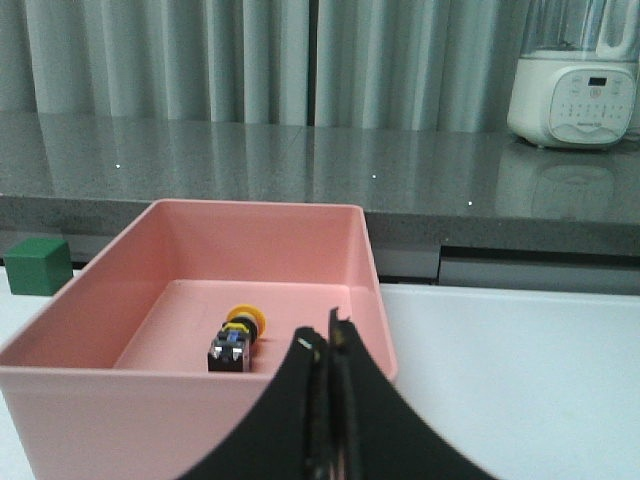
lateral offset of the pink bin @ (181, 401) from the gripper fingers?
left by 8.3 centimeters
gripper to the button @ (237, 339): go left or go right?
left
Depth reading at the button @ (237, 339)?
42.1 centimeters
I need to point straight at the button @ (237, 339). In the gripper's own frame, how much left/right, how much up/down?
left by 7.3 centimeters / down by 16.6 centimeters
